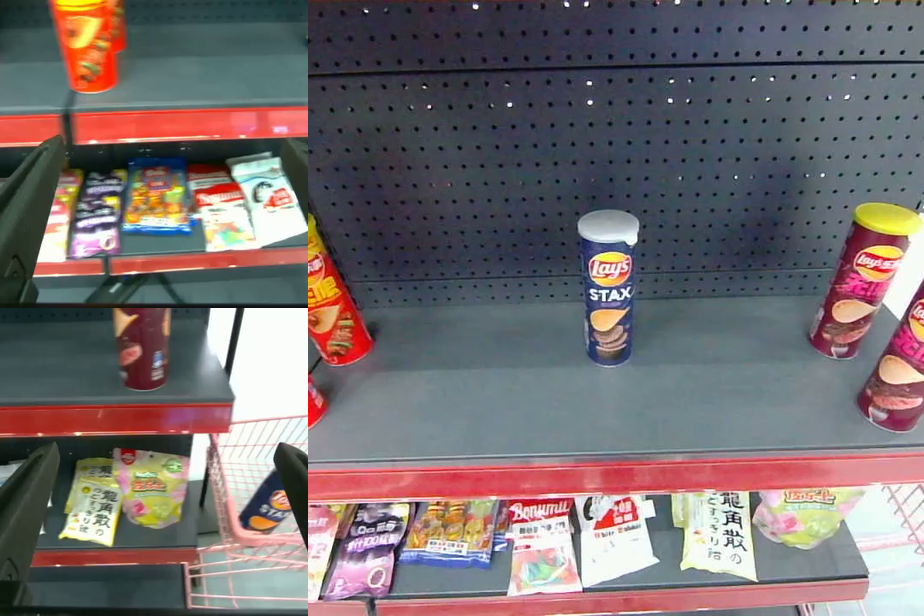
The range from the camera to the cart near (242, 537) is 0.461 m.
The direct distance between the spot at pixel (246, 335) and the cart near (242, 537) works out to 2.895 m.
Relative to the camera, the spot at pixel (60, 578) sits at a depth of 1.005 m.
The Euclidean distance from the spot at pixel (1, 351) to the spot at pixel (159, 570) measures 0.857 m.
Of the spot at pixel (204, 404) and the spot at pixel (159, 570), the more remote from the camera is the spot at pixel (159, 570).
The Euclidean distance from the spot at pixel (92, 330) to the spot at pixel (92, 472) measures 0.392 m.
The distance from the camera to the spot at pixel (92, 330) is 0.541 m.
